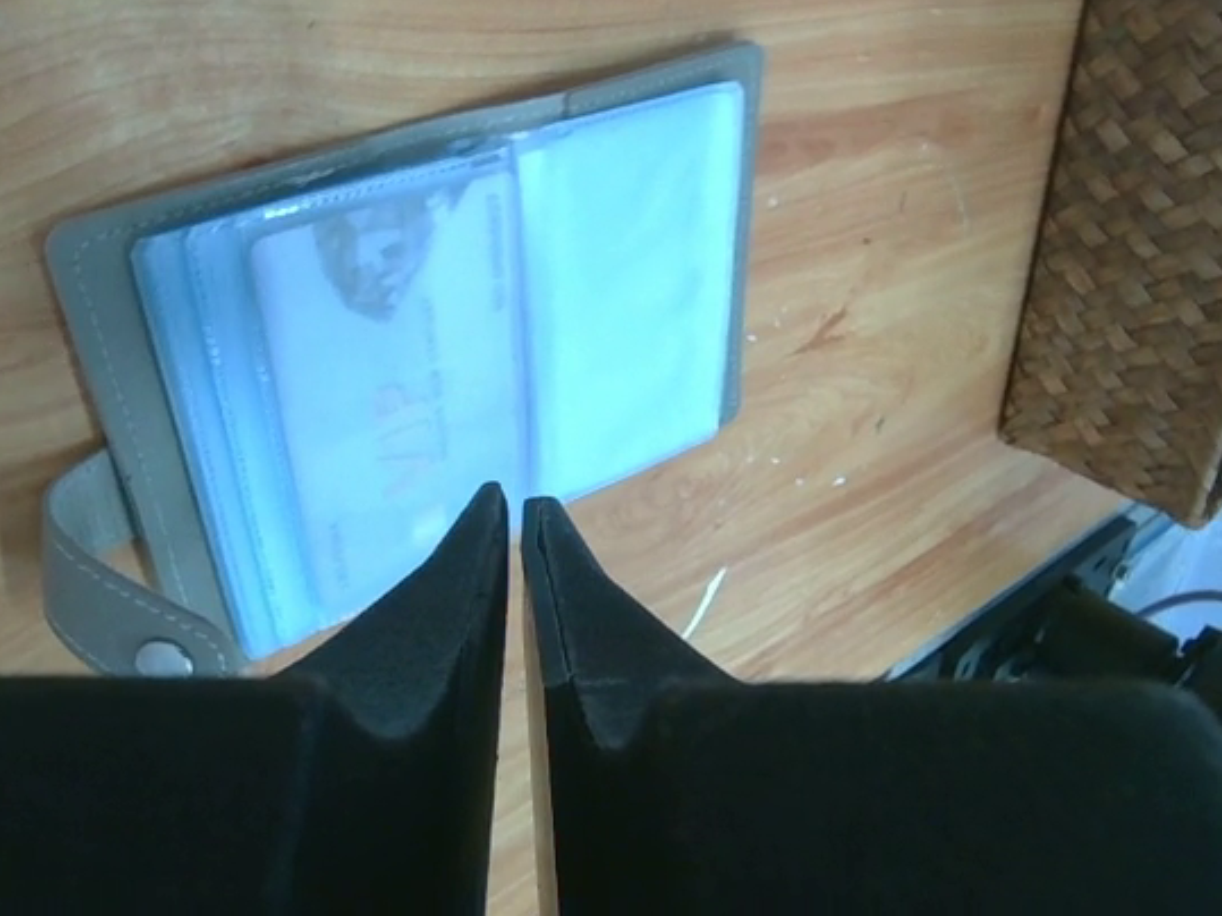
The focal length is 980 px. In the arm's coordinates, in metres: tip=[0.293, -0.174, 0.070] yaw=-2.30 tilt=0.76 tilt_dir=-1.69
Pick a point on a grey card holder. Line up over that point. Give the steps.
Grey card holder: at (497, 248)
Where the gripper would land: (342, 374)
Error right in the image ~ 0.036 m
Error up in the image ~ 0.019 m
Image right, in the arm's axes = (cos(yaw), sin(yaw)) = (cos(-2.30), sin(-2.30)) = (-0.666, -0.746)
Image up, in the arm's axes = (-sin(yaw), cos(yaw)) = (0.746, -0.666)
Move = error right * image right + error up * image up = 0.036 * (-0.666, -0.746) + 0.019 * (0.746, -0.666) = (-0.010, -0.040) m
New position = tip + move = (0.293, -0.174) + (-0.010, -0.040) = (0.283, -0.214) m
Length of the move = sqrt((-0.010)**2 + (-0.040)**2) = 0.041 m
Lined up to begin with (within 0.02 m)? 0.041 >= 0.02, so no
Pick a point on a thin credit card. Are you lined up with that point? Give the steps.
Thin credit card: at (384, 280)
Where the gripper would land: (342, 374)
Error right in the image ~ 0.010 m
Error up in the image ~ 0.018 m
Image right, in the arm's axes = (cos(yaw), sin(yaw)) = (cos(-2.30), sin(-2.30)) = (-0.666, -0.746)
Image up, in the arm's axes = (-sin(yaw), cos(yaw)) = (0.746, -0.666)
Move = error right * image right + error up * image up = 0.010 * (-0.666, -0.746) + 0.018 * (0.746, -0.666) = (0.007, -0.019) m
New position = tip + move = (0.293, -0.174) + (0.007, -0.019) = (0.300, -0.193) m
Length of the move = sqrt(0.007**2 + (-0.019)**2) = 0.02025 m
Lined up (within 0.02 m)? 0.02025 >= 0.02, so no
